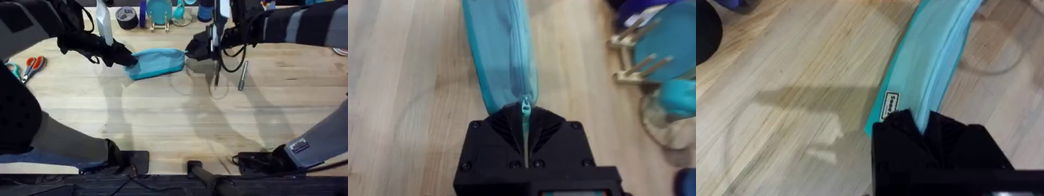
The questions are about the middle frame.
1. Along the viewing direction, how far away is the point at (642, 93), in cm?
33.9
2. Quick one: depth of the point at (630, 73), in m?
0.317
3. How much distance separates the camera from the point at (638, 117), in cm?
32.2
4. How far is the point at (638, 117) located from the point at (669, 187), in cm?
10.8
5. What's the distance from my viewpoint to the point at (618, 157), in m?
0.291
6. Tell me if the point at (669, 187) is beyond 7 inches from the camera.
yep
